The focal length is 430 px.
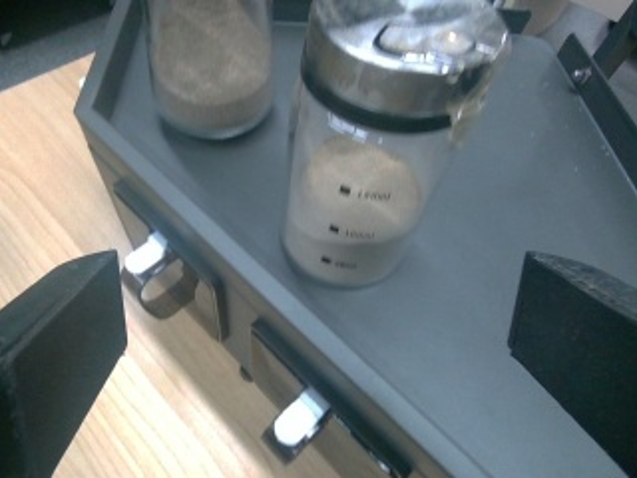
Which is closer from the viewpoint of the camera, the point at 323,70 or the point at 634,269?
the point at 323,70

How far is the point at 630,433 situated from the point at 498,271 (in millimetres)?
133

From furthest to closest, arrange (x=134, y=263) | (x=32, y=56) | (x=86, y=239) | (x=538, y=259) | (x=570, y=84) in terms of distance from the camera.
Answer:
1. (x=32, y=56)
2. (x=86, y=239)
3. (x=570, y=84)
4. (x=134, y=263)
5. (x=538, y=259)

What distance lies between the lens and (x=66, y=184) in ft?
1.113

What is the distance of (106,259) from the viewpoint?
8.3 centimetres

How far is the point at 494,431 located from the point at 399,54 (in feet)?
0.436

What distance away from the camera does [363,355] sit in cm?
17.1

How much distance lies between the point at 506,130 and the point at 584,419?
0.687 feet

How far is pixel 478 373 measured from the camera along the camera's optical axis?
17.2 cm

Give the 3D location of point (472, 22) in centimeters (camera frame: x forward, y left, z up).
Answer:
(11.9, -4.1, 5.8)

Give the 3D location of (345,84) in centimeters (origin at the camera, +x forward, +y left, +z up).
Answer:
(11.5, -0.7, 4.1)

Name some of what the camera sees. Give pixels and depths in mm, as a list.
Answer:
- metal-lidded shaker [375,150]: 125 mm

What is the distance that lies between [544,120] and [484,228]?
0.100 meters

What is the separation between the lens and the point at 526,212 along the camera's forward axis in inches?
8.74

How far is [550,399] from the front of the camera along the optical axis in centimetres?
17.0

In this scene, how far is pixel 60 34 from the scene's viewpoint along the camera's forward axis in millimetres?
1339

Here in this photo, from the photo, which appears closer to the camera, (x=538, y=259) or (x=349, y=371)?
(x=538, y=259)

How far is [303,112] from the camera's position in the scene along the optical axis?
133mm
